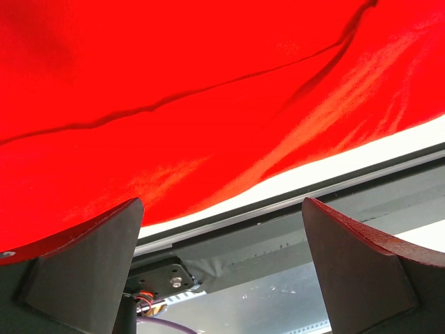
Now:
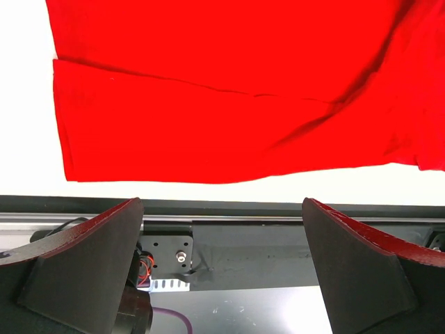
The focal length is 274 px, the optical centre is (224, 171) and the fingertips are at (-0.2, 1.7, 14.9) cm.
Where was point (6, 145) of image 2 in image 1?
out of view
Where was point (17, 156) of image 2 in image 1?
out of view
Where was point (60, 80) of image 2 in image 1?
out of view
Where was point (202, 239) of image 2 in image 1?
[192, 257]
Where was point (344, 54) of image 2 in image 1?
out of view
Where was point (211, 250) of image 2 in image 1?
[209, 262]
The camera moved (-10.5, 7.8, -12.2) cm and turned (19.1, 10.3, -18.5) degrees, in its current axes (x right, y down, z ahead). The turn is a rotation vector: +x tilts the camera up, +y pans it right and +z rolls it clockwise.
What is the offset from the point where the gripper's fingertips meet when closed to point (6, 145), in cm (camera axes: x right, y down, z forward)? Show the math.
In image 1: out of view, so can't triangulate
Depth by eye ~ 28.2 cm
Right of the camera ~ -22.8 cm
Down from the camera ~ -2.7 cm
Offset = (right, down, depth) - fingertips = (-22.8, -2.7, 28.2) - (-0.2, 1.7, 14.9) = (-22.6, -4.4, 13.3) cm
Would closing now pinch that exact spot? no
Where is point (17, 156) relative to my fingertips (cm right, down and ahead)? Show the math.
In image 1: out of view, so can't triangulate
Depth by eye ~ 28.9 cm
Right of the camera ~ -22.2 cm
Down from the camera ~ -1.6 cm
Offset = (right, down, depth) - fingertips = (-22.2, -1.6, 28.9) - (-0.2, 1.7, 14.9) = (-22.0, -3.3, 14.0) cm
Would closing now pinch that exact spot? no
